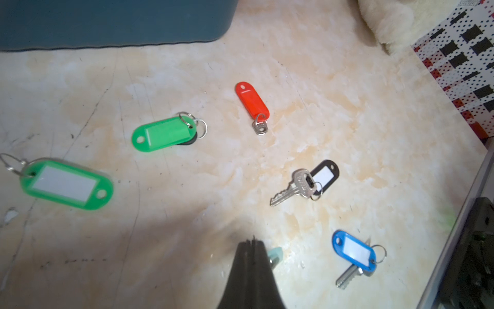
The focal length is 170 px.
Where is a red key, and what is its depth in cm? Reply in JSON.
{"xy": [253, 100], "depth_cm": 18.5}
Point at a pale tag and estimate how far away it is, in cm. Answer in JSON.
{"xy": [276, 254], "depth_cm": 14.6}
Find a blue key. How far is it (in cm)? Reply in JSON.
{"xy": [352, 252], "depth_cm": 16.5}
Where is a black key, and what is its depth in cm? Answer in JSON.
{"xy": [323, 175], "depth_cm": 18.8}
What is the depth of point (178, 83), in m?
0.166
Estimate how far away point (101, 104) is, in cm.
13.8
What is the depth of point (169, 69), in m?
0.167
